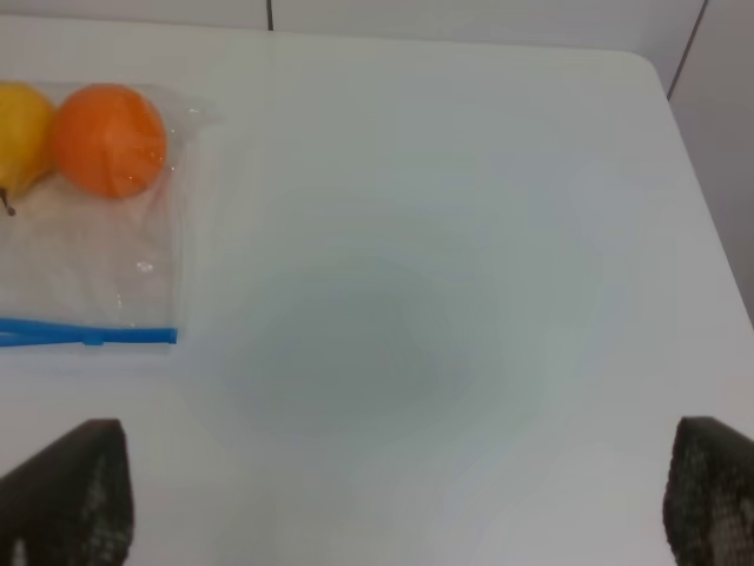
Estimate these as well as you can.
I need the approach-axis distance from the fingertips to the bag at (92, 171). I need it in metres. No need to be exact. 0.37
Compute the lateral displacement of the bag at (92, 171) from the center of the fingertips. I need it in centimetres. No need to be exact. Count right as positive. -18
